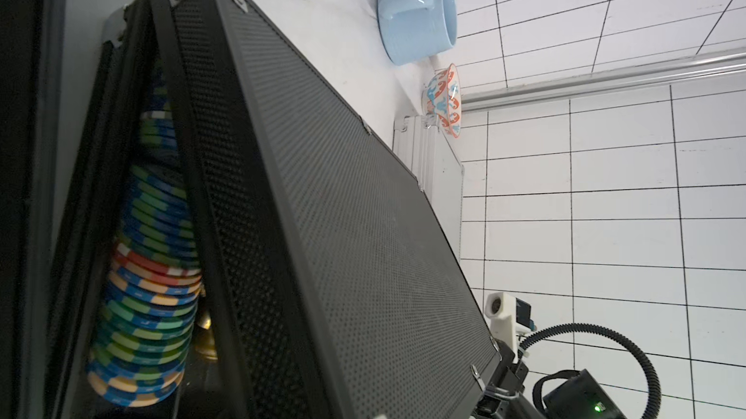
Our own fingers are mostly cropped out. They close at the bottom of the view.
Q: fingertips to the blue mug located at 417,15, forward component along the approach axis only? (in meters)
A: 0.42 m
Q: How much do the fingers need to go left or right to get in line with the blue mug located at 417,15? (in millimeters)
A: right by 66 mm
